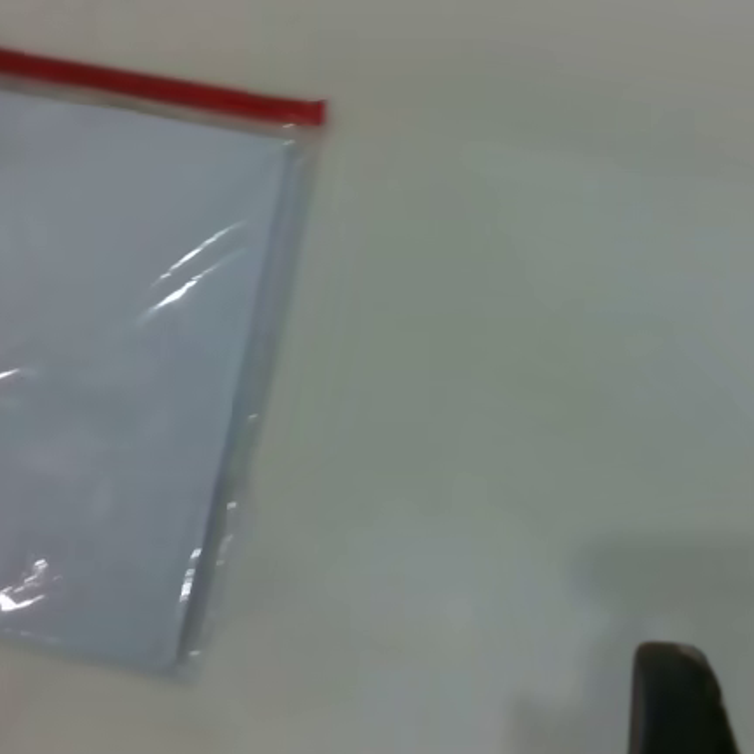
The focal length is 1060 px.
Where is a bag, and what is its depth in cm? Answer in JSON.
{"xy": [88, 367], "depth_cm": 43.6}
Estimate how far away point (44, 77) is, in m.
0.46
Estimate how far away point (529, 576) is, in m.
0.42
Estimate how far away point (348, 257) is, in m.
0.44
